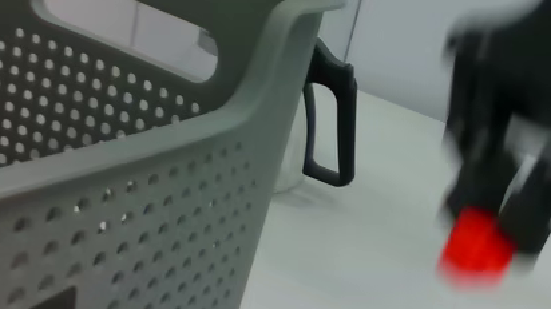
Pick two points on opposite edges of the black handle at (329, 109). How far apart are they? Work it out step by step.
Actual span ≈ 10.1 cm
Opposite edges: (329, 51), (329, 183)
Span in the image = 183 - 51 = 132 px
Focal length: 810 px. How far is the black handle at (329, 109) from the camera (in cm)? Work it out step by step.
Distance from the camera = focal length · actual span / span in the image = 810 · 10.1 / 132 = 62.0 cm
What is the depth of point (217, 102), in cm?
38.2
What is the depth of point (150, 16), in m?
0.64
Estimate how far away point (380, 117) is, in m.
0.89
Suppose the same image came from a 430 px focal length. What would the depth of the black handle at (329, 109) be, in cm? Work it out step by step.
Distance from the camera = focal length · actual span / span in the image = 430 · 10.1 / 132 = 32.9 cm
